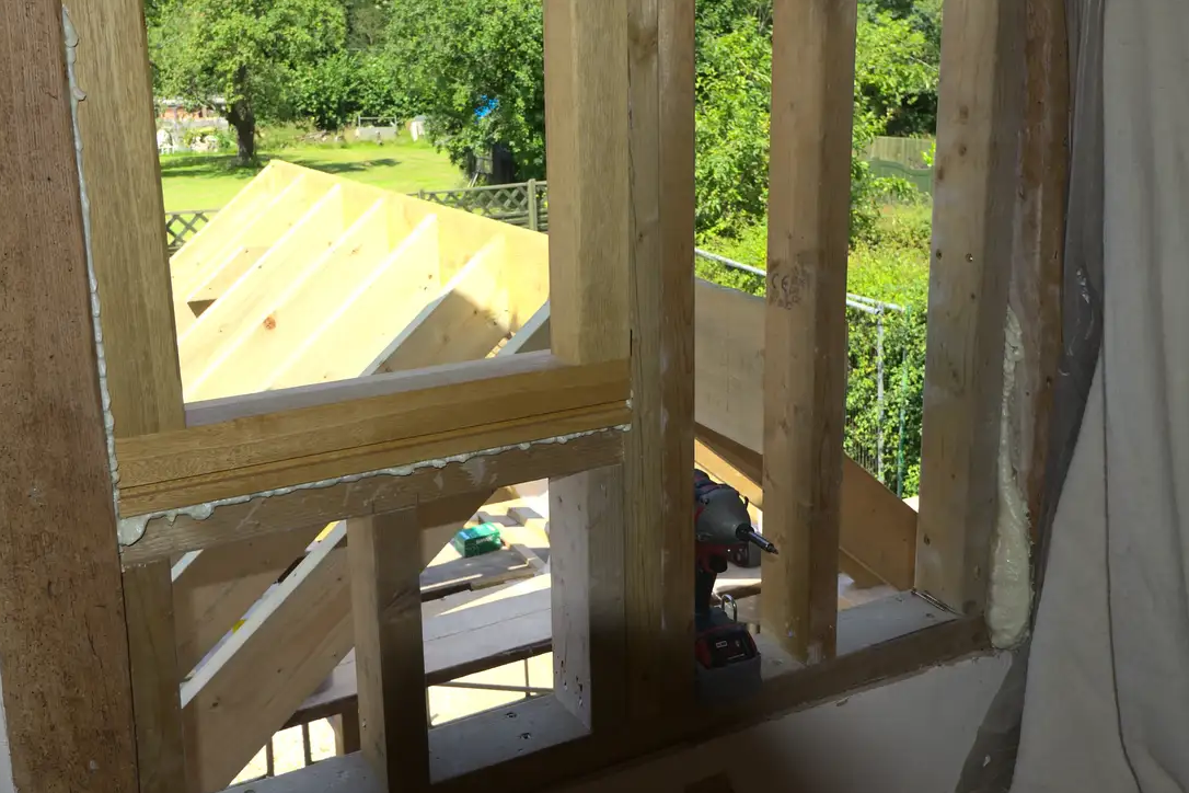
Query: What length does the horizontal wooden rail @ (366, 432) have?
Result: Approximately 0.47 metres.
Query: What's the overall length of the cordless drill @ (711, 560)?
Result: Around 0.25 metres long.
